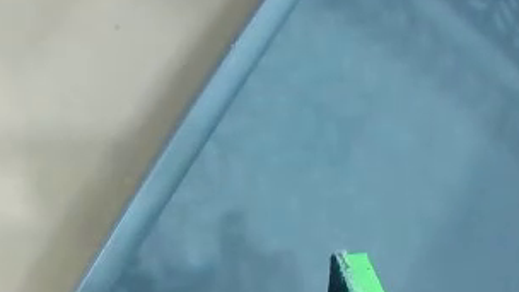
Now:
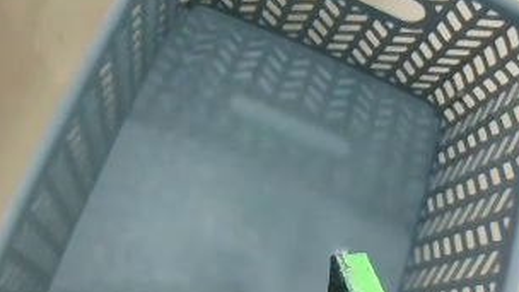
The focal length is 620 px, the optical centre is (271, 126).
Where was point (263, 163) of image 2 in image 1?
[438, 80]
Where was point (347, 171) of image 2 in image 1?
out of view
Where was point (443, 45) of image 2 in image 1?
out of view
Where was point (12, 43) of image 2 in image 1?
out of view
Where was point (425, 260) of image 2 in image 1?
out of view
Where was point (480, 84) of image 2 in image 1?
out of view
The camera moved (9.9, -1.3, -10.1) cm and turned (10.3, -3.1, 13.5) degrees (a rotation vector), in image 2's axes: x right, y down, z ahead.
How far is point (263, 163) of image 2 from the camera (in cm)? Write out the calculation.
Match in image 1: (438, 80)
Lens distortion: small
Corrected for the turn = (438, 80) rotated by (-10.3, 3.1, -13.5) degrees = (471, 149)
Shift in x = 471 - 263 = 208 px
Pixels from centre = 471 - 271 = 200 px
Depth = (focal length × move right - pixels from centre × move ahead) / shift = (620 × 9.9 - 200 × (-10.1)) / 208 = (6138 - (-2020)) / 208 = 8158 / 208 = 39.2 cm
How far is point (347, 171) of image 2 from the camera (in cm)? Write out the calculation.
Match in image 1: out of view, so can't triangulate
Depth ≈ 39.6 cm
